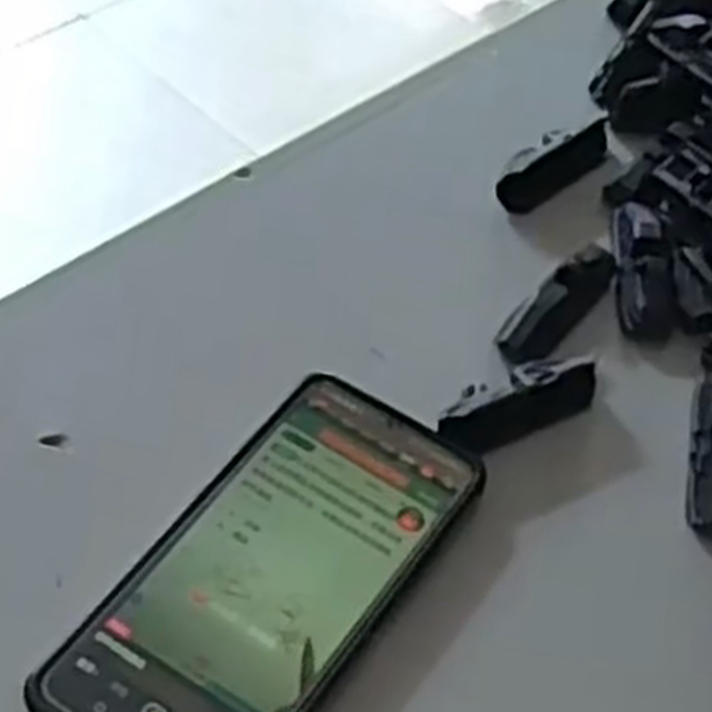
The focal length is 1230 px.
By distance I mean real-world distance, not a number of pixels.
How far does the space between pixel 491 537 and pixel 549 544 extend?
0.072 feet

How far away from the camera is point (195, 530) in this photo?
42.7 centimetres

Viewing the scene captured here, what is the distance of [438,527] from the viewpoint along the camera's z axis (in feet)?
1.439

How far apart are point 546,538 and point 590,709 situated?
68mm

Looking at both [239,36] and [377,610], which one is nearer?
[377,610]

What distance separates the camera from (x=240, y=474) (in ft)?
1.453

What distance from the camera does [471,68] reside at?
63.1 cm

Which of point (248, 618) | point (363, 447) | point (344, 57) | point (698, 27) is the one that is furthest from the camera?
point (344, 57)

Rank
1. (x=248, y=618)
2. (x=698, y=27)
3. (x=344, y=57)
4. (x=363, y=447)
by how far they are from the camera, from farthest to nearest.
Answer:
(x=344, y=57)
(x=698, y=27)
(x=363, y=447)
(x=248, y=618)

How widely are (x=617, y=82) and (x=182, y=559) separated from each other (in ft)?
1.131

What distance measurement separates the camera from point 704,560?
45.4cm

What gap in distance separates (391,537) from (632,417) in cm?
12.0

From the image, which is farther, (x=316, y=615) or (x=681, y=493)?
(x=681, y=493)

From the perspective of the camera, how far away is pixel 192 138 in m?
1.430

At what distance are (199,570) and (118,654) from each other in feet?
0.134

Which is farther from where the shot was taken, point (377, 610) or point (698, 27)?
point (698, 27)

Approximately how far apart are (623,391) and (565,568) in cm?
8.7

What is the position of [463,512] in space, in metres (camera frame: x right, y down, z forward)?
(0.039, 0.057, 0.446)

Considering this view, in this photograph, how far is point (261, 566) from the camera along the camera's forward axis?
42.0 cm

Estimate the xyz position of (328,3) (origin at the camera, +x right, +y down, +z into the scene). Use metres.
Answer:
(-0.038, -0.471, 1.686)

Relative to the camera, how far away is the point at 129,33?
61.83 inches

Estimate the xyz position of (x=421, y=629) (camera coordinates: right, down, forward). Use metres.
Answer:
(0.023, 0.096, 0.425)

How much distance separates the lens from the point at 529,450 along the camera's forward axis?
478 millimetres
